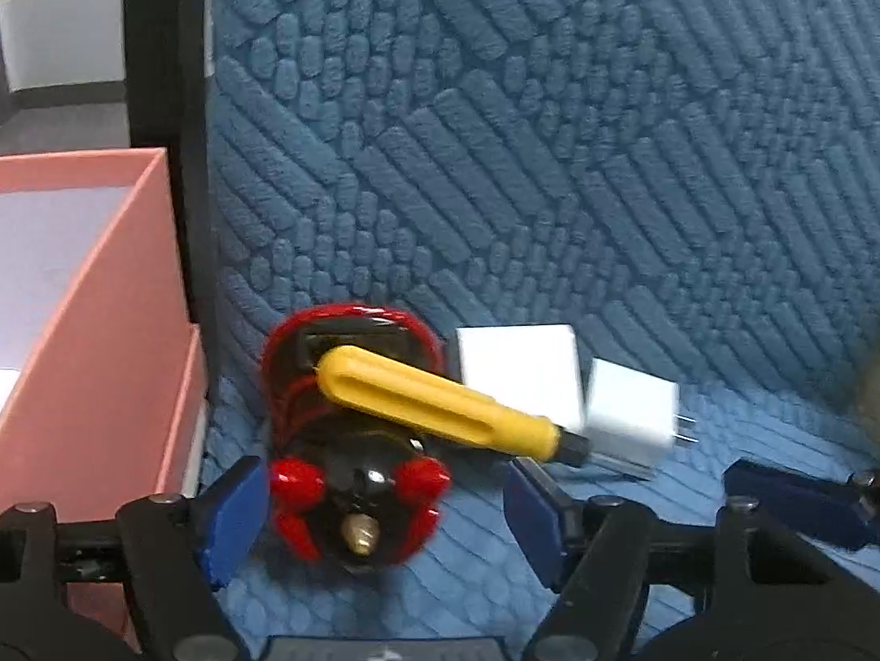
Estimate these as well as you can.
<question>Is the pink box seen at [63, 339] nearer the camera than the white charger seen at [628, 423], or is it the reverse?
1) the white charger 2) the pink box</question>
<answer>2)</answer>
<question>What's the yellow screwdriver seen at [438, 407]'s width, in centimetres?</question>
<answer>2.0 centimetres.</answer>
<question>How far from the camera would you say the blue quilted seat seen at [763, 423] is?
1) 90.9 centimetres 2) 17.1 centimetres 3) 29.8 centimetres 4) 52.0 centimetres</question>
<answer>3)</answer>
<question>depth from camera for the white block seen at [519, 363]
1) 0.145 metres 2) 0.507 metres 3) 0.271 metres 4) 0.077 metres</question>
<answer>3)</answer>
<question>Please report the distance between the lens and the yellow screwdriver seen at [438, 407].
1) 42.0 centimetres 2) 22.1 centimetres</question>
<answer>2)</answer>
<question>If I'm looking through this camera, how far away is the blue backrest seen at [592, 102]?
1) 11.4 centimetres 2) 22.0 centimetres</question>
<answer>2)</answer>
